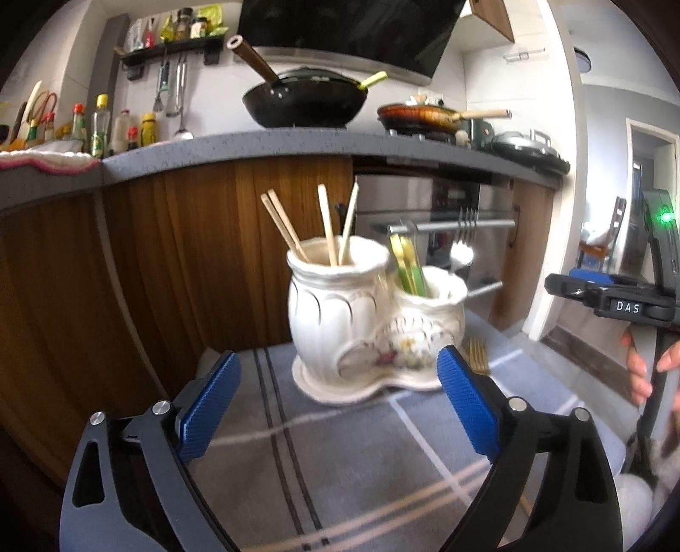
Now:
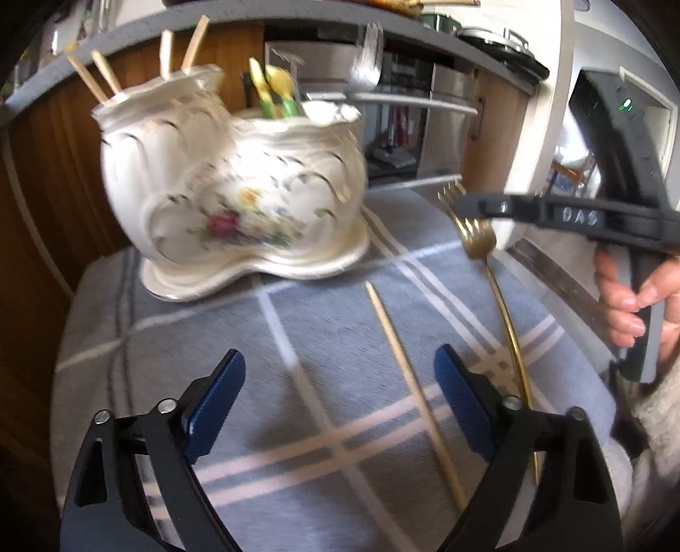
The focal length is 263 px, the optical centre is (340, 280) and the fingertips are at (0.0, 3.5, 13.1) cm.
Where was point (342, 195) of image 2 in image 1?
[457, 341]
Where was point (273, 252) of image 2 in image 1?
[407, 374]
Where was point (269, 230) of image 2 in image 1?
[413, 362]
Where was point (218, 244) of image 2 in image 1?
[375, 369]
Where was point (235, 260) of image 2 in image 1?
[377, 378]
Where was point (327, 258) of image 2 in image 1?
[438, 376]
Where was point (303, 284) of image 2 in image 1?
[419, 393]
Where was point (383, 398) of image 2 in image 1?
[476, 456]
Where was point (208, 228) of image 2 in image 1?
[377, 361]
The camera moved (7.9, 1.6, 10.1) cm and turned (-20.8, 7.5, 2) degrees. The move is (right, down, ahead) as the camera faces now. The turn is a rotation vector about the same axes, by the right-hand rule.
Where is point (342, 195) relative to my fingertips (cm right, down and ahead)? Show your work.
Same point in image 1: (457, 341)
Lens distortion: too large to triangulate
Estimated depth ≈ 14.4 cm
Right of the camera = (x − centre x) × depth / focal length = (342 − 340) × 14.4 / 263 = 0.1 cm
Down from the camera = (y − centre y) × depth / focal length = (195 − 280) × 14.4 / 263 = -4.7 cm
From the fingertips = (right, down, depth) − fingertips = (0.1, -4.7, 14.4) − (0.0, 3.5, 13.1) = (0.1, -8.2, 1.3) cm
Would closing now pinch that exact spot? no
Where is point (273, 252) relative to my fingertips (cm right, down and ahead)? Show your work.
Same point in image 1: (407, 374)
Lens distortion: too large to triangulate
Estimated depth ≈ 16.9 cm
Right of the camera = (x − centre x) × depth / focal length = (273 − 340) × 16.9 / 263 = -4.3 cm
Down from the camera = (y − centre y) × depth / focal length = (252 − 280) × 16.9 / 263 = -1.8 cm
From the fingertips = (right, down, depth) − fingertips = (-4.3, -1.8, 16.9) − (0.0, 3.5, 13.1) = (-4.3, -5.3, 3.8) cm
Would closing now pinch that exact spot? no
